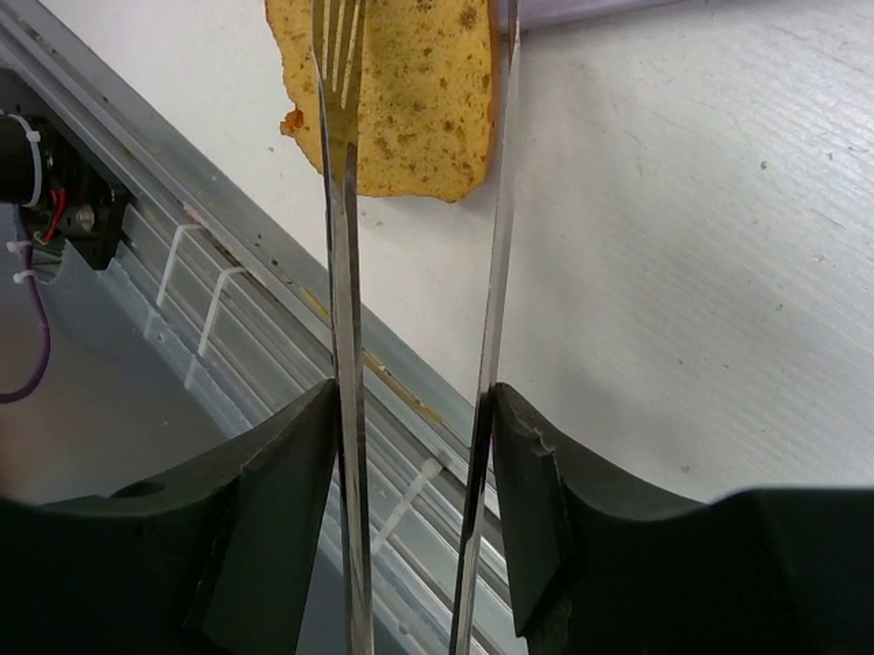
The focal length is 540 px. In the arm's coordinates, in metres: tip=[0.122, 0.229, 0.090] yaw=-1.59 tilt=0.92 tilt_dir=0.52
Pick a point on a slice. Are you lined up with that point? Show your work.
Slice: at (426, 109)
Spot straight below the gripper: (531, 356)
Error right in the picture ≈ -0.025 m
Error up in the picture ≈ 0.090 m
Picture right, in the arm's axes = (cos(yaw), sin(yaw)) = (cos(-1.59), sin(-1.59)) = (-0.019, -1.000)
Picture up, in the arm's axes = (-sin(yaw), cos(yaw)) = (1.000, -0.019)
Move = error right × picture right + error up × picture up = -0.025 × (-0.019, -1.000) + 0.090 × (1.000, -0.019) = (0.090, 0.023) m
Target = tip + move = (0.122, 0.229) + (0.090, 0.023) = (0.212, 0.252) m
Length of the move = √(0.090² + 0.023²) = 0.093 m
Lined up (within 0.02 m)? 0.093 ≥ 0.02, so no
